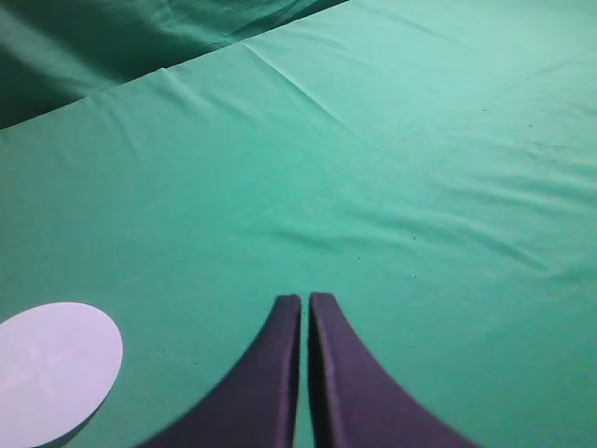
Work out how much farther the spot at (x=215, y=22) lies from the camera than the flat white plate near (x=52, y=371) does. No need to be exact.
30 centimeters
how far is it the flat white plate near (x=52, y=371) to the spot at (x=390, y=255)
No need to be exact.
26 centimeters
How far is the spot at (x=181, y=23) from me, looking through this camera? No need to be exact.
59 centimeters
Can you see whether the spot at (x=33, y=324) or the spot at (x=368, y=53) is farther from the camera?
the spot at (x=368, y=53)
Relative to the camera, is the spot at (x=367, y=190) farther off than the spot at (x=405, y=320)?
yes
Compute the depth of the spot at (x=390, y=255) in camera coordinates. No need to be exact.
37 centimeters
Measure the spot at (x=215, y=22) to the spot at (x=368, y=53), straight line. No need to be exact.
21 centimeters
